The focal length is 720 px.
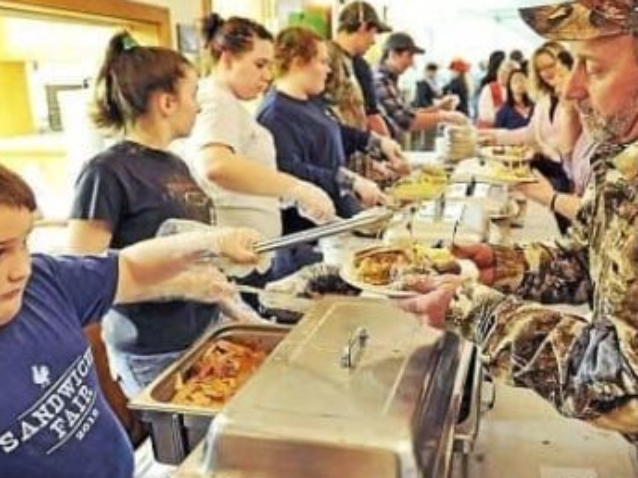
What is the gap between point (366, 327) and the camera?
1.06 m

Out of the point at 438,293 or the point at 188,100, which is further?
the point at 188,100

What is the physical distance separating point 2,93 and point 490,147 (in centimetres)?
257

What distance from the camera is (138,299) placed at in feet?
4.26

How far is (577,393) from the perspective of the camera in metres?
0.79

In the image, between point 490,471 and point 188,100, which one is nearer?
point 490,471

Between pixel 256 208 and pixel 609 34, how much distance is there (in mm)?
1364

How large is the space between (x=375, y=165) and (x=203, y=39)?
2.95 ft

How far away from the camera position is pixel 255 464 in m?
0.81

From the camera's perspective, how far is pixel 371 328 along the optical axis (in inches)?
41.4

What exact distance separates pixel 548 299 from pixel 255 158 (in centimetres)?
109

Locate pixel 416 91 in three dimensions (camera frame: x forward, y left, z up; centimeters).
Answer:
(760, -104, 157)

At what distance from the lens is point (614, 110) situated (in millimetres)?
904

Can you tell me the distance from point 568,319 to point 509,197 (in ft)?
5.97

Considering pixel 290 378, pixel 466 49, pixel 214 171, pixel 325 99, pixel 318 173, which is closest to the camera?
pixel 290 378

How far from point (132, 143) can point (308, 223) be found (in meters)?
0.91

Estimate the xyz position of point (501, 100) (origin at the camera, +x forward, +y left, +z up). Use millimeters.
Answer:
(5604, -1447, 1094)

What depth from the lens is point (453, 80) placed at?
8.74 meters

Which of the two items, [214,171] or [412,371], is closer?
[412,371]

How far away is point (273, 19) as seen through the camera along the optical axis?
408cm

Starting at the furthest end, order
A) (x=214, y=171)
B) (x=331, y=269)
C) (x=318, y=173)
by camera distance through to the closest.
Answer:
(x=318, y=173) > (x=214, y=171) > (x=331, y=269)

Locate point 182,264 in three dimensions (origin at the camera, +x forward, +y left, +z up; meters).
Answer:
(1.28, 0.24, -0.04)

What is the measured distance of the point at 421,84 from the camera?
7.51m
